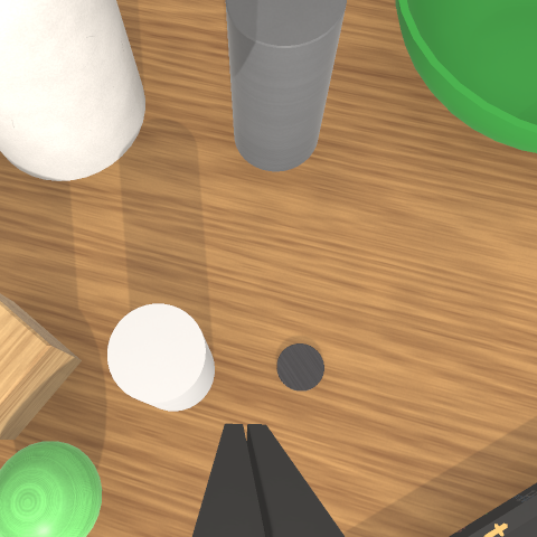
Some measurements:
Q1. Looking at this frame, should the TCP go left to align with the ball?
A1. Yes

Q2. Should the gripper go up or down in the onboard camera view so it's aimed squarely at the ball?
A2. Down

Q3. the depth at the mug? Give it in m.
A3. 0.204 m

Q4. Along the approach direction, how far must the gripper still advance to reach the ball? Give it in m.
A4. 0.063 m

